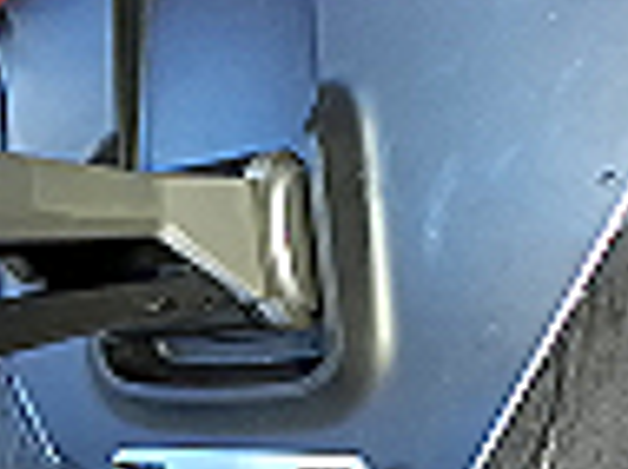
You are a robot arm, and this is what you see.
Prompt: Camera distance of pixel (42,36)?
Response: About 56 cm.

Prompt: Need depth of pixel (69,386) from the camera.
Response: About 50 cm.

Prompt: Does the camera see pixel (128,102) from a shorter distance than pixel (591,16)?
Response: No.

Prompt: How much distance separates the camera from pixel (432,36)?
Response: About 43 cm.

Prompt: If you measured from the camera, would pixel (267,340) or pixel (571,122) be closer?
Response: Pixel (571,122).

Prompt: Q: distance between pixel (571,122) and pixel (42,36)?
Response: About 48 cm.

